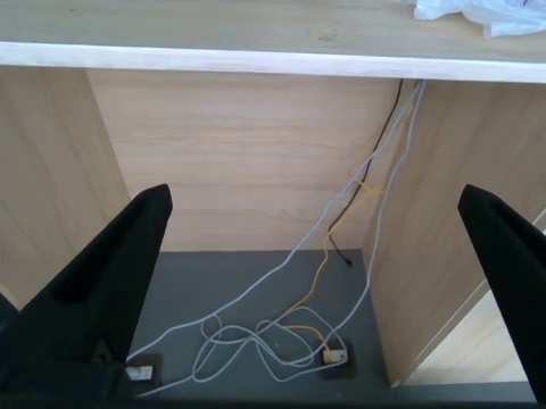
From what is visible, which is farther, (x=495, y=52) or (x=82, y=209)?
(x=82, y=209)

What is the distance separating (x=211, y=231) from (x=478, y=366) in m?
0.852

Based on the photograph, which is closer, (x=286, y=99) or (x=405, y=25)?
(x=405, y=25)

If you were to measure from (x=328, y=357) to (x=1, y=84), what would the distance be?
3.261ft

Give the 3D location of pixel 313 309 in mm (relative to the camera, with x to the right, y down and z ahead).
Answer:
(129, 336, 1177)

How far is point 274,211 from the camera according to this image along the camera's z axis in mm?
1183

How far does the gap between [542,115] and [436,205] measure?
315 millimetres

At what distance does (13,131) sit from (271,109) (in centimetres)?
52.3

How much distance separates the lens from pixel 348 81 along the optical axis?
2.840 ft

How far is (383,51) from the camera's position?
0.333m

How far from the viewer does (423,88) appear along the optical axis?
2.731 ft

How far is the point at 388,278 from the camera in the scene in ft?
3.474

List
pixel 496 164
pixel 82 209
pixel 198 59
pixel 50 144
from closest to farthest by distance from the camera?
pixel 198 59 < pixel 496 164 < pixel 50 144 < pixel 82 209

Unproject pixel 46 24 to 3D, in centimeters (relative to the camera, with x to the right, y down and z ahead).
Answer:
(-19.4, -15.5, 33.1)

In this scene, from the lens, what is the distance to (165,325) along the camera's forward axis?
3.730 feet

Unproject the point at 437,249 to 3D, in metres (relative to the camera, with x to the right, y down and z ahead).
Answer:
(0.355, 0.098, 0.788)

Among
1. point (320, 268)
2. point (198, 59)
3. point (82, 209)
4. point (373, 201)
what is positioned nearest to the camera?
point (198, 59)

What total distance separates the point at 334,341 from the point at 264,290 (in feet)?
0.894

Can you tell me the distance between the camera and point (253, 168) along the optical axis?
3.451 ft

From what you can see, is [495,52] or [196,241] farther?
[196,241]

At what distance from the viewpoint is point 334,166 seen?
3.447ft

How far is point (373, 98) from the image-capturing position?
0.896 meters

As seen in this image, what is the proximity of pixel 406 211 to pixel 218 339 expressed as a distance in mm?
658
